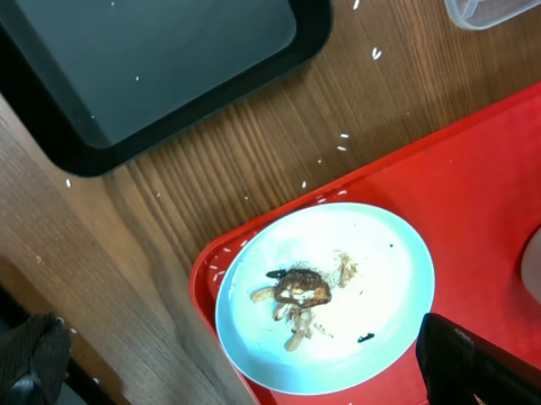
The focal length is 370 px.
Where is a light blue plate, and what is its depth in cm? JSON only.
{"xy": [336, 363], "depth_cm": 33.7}
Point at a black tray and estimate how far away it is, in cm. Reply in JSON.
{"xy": [225, 63], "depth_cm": 24.6}
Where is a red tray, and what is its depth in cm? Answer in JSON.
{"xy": [506, 168], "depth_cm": 30.1}
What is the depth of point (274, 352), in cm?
32.6
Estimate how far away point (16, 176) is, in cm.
25.7
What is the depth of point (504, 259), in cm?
33.2
